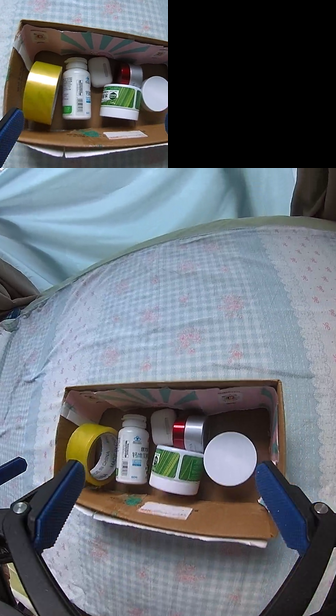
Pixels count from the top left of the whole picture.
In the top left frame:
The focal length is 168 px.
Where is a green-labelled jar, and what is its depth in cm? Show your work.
Location: (119, 98)
Edges: (101, 98), (140, 104)
Size in the image = sqrt((140 - 101)^2 + (104 - 98)^2) = 39 px
Actual size ≈ 6.6 cm
Depth = focal length * actual size / size in the image = 168 * 6.6 / 39 = 28.4 cm
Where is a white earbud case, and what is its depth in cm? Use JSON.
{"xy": [100, 72], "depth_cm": 31.6}
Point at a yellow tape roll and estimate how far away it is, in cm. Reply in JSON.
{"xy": [41, 91], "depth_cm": 21.1}
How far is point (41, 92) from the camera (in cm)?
21.1
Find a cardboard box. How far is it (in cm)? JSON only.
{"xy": [51, 134], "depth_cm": 23.1}
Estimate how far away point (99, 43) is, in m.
0.286
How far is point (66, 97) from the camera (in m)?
0.267
